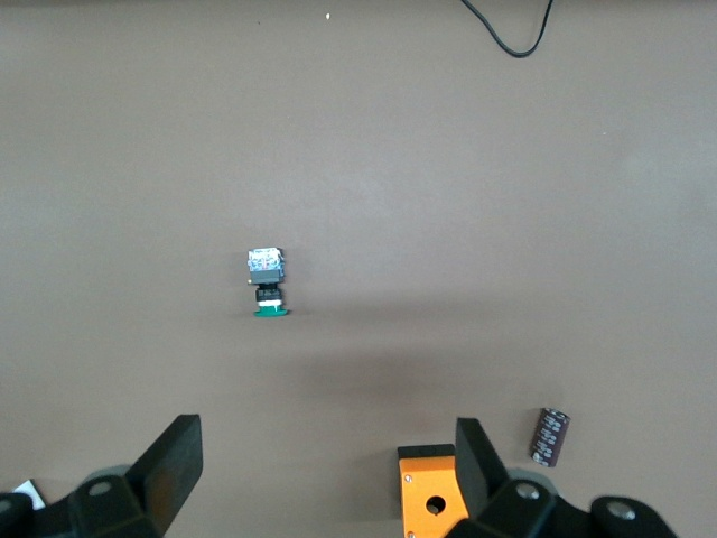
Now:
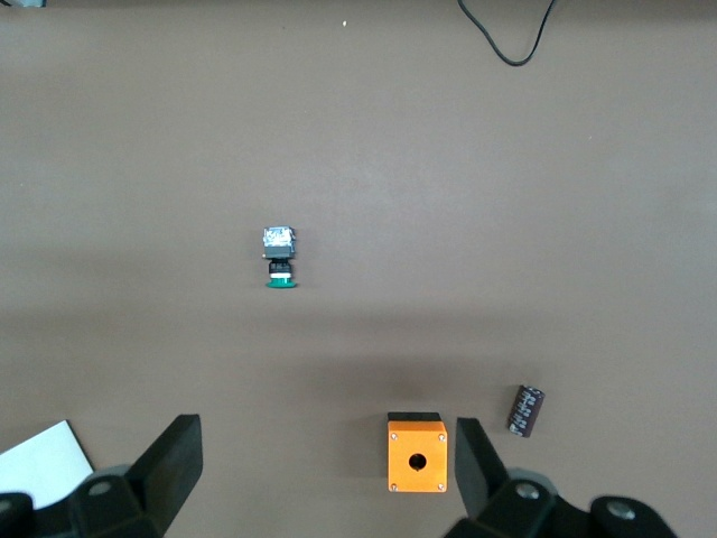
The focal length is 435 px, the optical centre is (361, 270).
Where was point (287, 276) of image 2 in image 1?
[277, 303]
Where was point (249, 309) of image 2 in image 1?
[236, 342]
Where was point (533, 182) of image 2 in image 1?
[545, 184]
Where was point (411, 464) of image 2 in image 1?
[429, 508]
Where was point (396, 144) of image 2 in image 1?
[392, 148]
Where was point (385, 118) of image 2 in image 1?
[379, 120]
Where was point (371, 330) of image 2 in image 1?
[374, 357]
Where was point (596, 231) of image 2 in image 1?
[616, 235]
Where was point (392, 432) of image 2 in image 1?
[406, 473]
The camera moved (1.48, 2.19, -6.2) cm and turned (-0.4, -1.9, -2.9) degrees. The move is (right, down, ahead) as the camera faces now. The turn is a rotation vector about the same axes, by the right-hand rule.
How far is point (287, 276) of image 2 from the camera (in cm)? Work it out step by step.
Same point in image 1: (277, 303)
Lens distortion: small
With the camera's turn undone = (277, 303) rotated by (0.4, 1.9, 2.9) degrees = (290, 296)
Disparity in y = 296 − 276 = 20 px
Pixels from centre = 296 − 270 = 26 px
Depth = (focal length × move down − pixels from centre × move ahead) / disparity = (435 × 2.19 − 26 × (-6.2)) / 20 = (952.65 − (-161.2)) / 20 = 1113.85 / 20 = 55.7 cm
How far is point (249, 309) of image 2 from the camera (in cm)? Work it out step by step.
Same point in image 1: (236, 342)
Lens distortion: small
With the camera's turn undone = (236, 342) rotated by (0.4, 1.9, 2.9) degrees = (248, 332)
Disparity in y = 332 − 309 = 23 px
Pixels from centre = 332 − 270 = 62 px
Depth = (focal length × move down − pixels from centre × move ahead) / disparity = (435 × 2.19 − 62 × (-6.2)) / 23 = (952.65 − (-384.4)) / 23 = 1337.05 / 23 = 58.1 cm
